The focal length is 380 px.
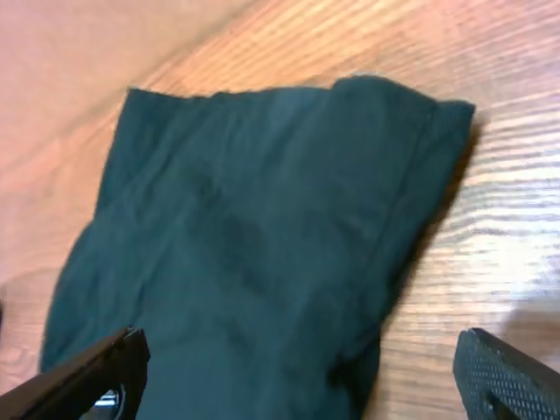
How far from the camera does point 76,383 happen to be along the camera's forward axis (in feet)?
0.225

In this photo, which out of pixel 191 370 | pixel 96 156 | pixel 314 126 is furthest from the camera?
pixel 96 156

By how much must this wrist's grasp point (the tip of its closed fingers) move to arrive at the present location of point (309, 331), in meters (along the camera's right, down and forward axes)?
(0.008, 0.017, 0.066)

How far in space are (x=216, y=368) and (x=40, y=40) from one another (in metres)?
0.289

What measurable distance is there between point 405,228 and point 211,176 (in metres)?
0.138

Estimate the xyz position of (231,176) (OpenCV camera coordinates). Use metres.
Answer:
(-0.029, -0.020, 0.231)

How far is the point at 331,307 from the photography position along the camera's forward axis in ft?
0.519

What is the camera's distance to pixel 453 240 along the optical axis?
14.4 cm

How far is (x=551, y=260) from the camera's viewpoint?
0.399 ft

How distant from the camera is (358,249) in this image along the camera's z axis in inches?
6.07

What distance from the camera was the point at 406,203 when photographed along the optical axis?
14.1 cm

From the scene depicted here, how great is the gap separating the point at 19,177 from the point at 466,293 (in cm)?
61.3

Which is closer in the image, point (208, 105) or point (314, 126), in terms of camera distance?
point (314, 126)

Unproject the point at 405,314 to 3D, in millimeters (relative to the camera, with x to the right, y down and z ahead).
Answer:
(51, 43, 152)

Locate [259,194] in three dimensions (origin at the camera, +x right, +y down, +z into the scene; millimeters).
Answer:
(-11, -9, 210)

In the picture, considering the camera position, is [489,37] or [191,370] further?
[191,370]

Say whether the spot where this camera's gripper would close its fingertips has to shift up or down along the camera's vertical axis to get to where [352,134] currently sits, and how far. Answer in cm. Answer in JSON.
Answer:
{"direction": "up", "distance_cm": 6.6}

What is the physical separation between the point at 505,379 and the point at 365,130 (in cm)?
10.7

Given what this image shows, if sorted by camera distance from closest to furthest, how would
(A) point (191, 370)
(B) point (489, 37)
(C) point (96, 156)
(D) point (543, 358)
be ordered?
(D) point (543, 358), (B) point (489, 37), (A) point (191, 370), (C) point (96, 156)

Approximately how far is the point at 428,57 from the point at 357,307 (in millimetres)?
114

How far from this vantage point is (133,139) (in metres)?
0.290

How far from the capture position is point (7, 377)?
43.8 centimetres

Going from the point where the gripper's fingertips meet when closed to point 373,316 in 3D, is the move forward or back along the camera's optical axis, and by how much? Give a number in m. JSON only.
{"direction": "forward", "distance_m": 0.056}

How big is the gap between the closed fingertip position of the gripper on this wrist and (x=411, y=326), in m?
0.074

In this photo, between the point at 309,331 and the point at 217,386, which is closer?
the point at 309,331

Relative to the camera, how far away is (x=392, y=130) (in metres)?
0.145

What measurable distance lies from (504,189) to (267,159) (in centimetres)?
11.9
